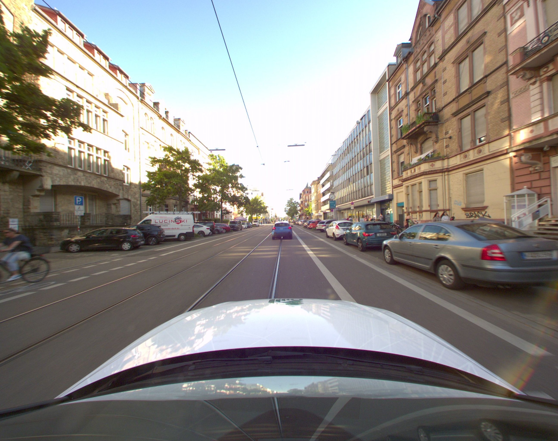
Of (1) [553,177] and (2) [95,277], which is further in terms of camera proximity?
(1) [553,177]

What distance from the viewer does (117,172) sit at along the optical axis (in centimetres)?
2041

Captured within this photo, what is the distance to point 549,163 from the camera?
9.64 metres

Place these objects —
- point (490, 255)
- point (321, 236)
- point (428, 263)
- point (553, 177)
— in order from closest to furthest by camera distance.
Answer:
1. point (490, 255)
2. point (428, 263)
3. point (553, 177)
4. point (321, 236)

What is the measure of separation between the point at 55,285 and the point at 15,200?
46.5 ft

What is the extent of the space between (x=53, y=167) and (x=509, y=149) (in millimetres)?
27718

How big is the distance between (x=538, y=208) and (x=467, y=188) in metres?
4.79

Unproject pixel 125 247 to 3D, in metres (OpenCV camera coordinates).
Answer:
(-9.69, 1.70, 12.82)

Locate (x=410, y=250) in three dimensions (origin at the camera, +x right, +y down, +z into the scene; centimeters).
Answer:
(356, 85, 582)

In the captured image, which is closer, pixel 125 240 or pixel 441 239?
pixel 441 239

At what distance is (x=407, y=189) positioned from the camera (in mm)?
19115

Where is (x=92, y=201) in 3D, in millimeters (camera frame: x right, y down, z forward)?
(-17651, -1624, 19335)

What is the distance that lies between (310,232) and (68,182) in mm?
21815

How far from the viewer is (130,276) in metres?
6.21

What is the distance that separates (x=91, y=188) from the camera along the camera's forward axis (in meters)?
18.5

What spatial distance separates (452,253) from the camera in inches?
173

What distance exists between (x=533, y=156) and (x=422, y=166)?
7015 mm

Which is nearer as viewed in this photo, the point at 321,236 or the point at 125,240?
the point at 125,240

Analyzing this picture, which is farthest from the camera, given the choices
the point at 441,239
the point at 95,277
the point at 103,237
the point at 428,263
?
the point at 103,237

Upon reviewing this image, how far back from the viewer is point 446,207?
1559 centimetres

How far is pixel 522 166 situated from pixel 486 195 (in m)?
2.37

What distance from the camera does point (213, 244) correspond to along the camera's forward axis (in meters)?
14.9

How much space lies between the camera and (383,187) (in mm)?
27821
